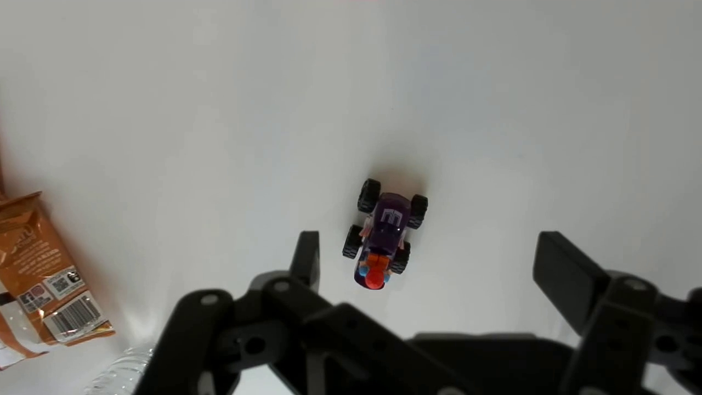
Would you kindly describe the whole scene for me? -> A small toy vehicle with chunky black wheels sits on a plain white surface, with a black gripper open below it. At the left edge there is part of a shiny orange-brown packet, and some clear, ridged plastic shows at the bottom left.
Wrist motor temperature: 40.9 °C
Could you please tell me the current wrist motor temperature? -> 40.9 °C
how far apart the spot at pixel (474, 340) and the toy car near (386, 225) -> Around 7.7 inches, point to point.
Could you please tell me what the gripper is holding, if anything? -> Nothing; it's empty.
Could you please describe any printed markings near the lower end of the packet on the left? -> It has a black-and-white barcode printed on a white patch, with square codes beside it.
